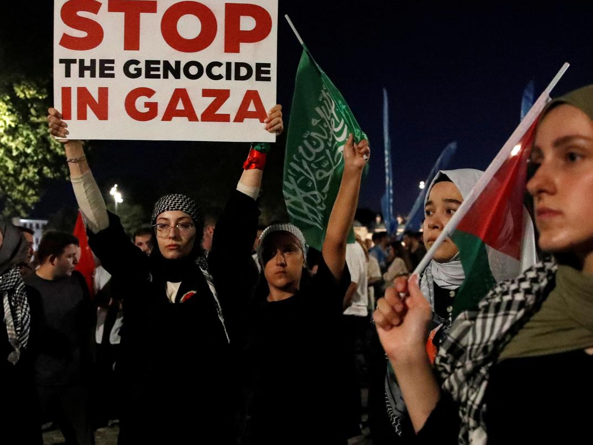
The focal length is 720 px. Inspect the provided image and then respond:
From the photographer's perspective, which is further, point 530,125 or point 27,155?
point 27,155

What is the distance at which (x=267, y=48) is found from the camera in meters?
4.10

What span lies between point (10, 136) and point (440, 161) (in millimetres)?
22808

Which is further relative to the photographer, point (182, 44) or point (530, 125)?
point (182, 44)

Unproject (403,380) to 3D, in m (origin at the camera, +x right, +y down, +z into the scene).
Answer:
(0.29, 0.43, 1.95)

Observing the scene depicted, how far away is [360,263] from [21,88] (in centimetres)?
2009

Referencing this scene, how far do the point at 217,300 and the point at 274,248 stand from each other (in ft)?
1.41

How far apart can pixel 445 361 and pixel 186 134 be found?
8.12 ft

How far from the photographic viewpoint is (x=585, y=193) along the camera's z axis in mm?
1612

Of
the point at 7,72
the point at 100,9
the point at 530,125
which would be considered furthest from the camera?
the point at 7,72

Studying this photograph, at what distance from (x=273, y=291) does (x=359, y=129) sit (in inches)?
43.7

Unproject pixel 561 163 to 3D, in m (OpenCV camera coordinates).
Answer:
(0.63, -0.14, 1.67)

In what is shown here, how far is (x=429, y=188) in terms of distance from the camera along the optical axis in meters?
3.26

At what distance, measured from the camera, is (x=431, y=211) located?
3.20 meters

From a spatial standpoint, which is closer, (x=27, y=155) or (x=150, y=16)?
(x=150, y=16)

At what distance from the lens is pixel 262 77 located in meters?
4.10

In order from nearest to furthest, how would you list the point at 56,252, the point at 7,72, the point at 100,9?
1. the point at 100,9
2. the point at 56,252
3. the point at 7,72

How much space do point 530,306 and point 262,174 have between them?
2522 millimetres

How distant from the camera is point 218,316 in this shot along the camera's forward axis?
395 cm

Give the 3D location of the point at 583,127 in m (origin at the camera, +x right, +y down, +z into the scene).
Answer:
(0.67, -0.22, 1.65)

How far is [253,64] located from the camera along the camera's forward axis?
409 centimetres

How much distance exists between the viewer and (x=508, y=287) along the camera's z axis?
188 centimetres

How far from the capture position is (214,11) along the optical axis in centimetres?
406
